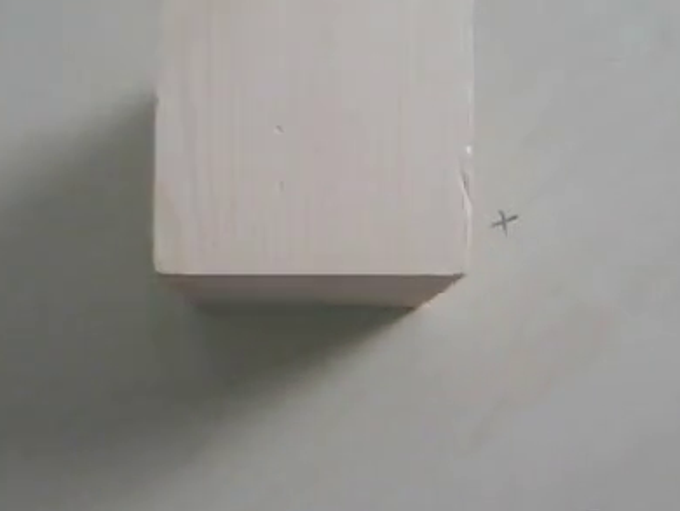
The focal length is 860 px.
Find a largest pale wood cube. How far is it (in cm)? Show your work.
Location: (316, 140)
Edges: (156, 146), (471, 146)
Size in pixels = 471 - 156 = 315 px
True size ≈ 8.0 cm
Depth = focal length * true size / size in pixels = 860 * 8.0 / 315 = 21.8 cm
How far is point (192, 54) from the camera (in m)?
0.218
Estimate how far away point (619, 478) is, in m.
0.301
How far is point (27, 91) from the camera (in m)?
0.292
